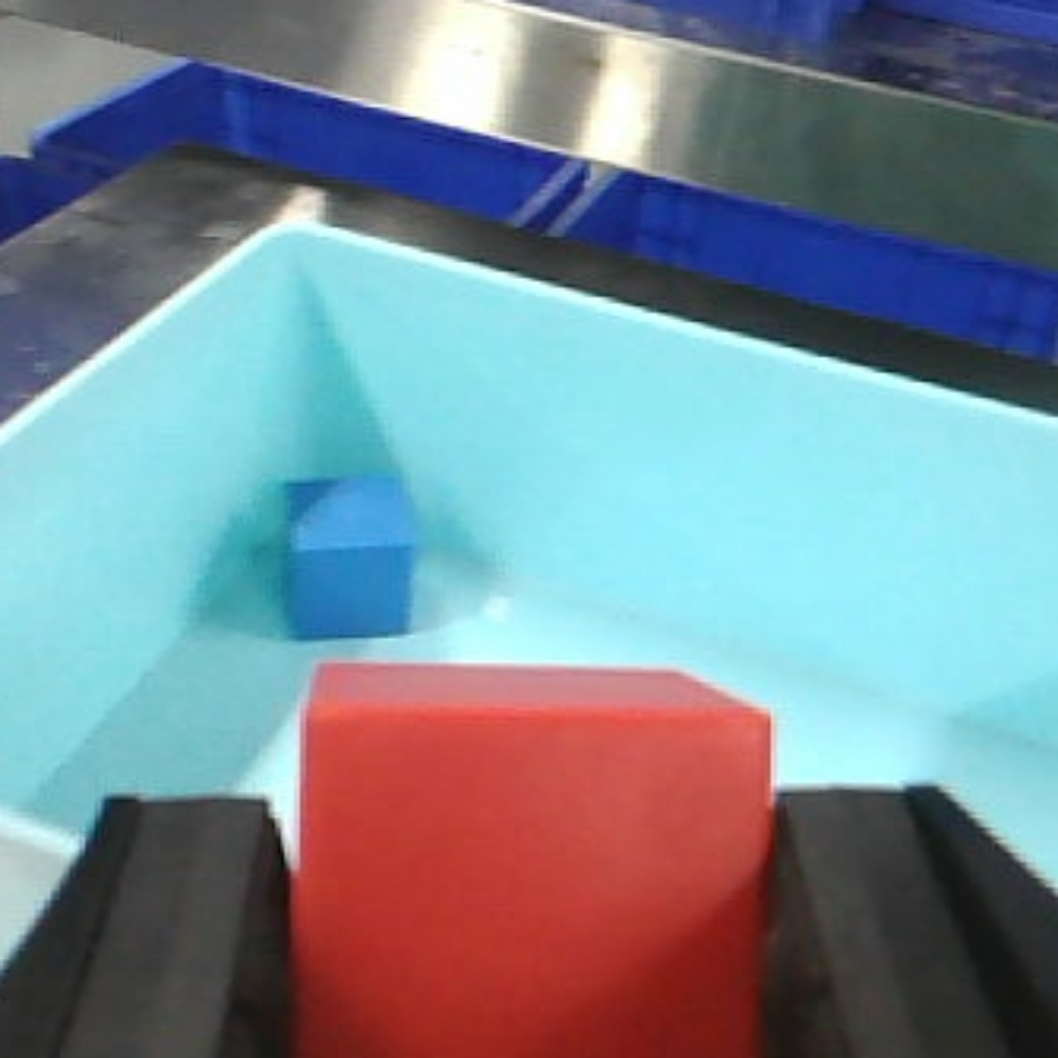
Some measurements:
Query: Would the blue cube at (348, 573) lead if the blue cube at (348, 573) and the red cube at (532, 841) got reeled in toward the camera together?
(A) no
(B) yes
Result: A
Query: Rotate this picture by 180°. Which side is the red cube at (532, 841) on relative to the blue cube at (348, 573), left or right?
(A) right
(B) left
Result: B
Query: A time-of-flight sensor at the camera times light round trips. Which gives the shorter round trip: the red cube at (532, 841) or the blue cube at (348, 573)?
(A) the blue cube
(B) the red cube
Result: B
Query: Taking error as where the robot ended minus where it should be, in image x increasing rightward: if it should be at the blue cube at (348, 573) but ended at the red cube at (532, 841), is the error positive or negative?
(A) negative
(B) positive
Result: B
